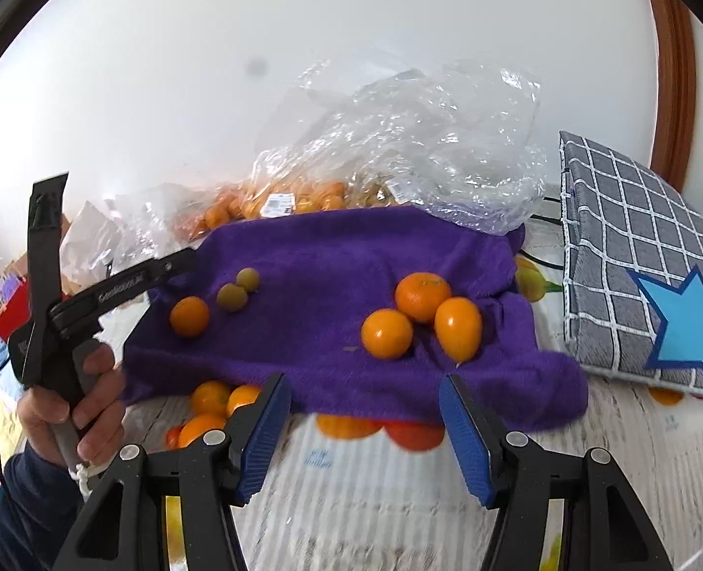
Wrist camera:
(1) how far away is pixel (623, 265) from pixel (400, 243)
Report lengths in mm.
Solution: Best guess: 231 mm.
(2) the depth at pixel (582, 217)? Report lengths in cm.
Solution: It's 21.9 cm away.
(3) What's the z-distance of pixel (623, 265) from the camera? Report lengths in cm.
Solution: The depth is 19.7 cm.
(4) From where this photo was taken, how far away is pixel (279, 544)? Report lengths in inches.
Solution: Looks like 4.7 in.
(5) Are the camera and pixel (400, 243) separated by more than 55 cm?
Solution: no
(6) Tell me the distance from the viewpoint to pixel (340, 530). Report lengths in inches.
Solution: 4.9 in or so.
